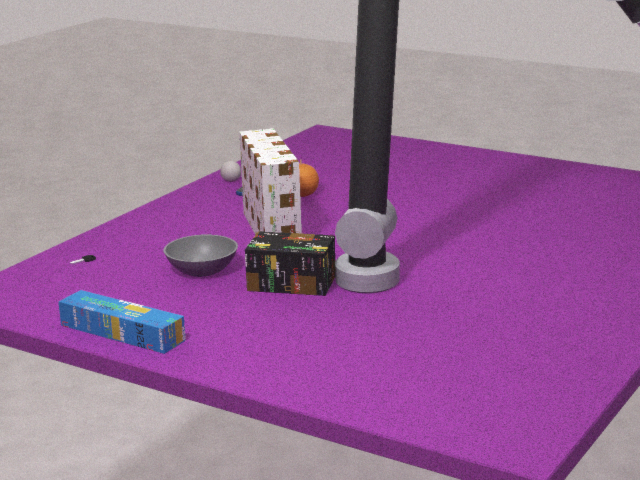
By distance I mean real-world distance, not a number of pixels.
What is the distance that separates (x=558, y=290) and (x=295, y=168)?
45.5 centimetres

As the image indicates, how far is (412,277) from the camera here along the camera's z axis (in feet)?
6.272

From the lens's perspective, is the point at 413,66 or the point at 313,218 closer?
the point at 313,218

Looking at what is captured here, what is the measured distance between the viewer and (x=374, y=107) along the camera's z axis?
177.0 cm

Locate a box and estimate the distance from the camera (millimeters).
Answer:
[269, 183], 1978 millimeters

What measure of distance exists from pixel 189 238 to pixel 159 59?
505.5 cm

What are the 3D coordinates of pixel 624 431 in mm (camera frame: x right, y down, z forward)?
(733, 461, 3000)

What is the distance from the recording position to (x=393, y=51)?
1.752 m

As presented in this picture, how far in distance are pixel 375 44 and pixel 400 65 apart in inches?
193.90

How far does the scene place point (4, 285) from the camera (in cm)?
192.9

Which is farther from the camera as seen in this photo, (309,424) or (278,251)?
(278,251)

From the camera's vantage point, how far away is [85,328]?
1.757 meters

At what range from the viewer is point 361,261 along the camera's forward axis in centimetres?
186.1

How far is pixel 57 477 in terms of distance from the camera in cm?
288.0

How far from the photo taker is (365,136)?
178.8cm

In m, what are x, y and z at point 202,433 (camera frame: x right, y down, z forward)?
(-0.287, 0.473, 3.049)

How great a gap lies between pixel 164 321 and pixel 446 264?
49.1 centimetres

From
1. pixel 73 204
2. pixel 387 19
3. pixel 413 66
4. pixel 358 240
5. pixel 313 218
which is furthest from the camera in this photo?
pixel 413 66
